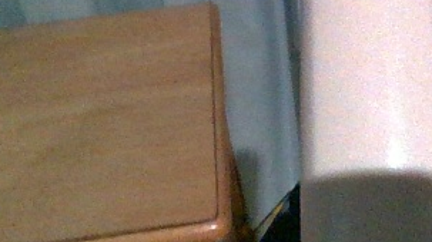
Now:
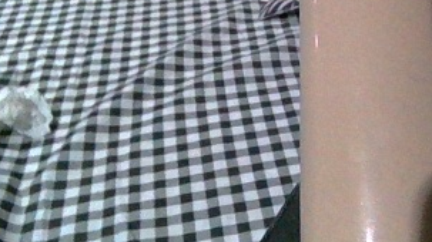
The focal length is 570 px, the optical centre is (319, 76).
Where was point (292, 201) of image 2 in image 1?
on the gripper
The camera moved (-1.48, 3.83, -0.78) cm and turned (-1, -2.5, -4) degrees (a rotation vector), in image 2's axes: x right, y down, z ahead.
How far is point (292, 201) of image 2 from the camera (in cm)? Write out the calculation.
Match in image 1: it moves with the camera, so can't triangulate
Depth ≈ 9.3 cm
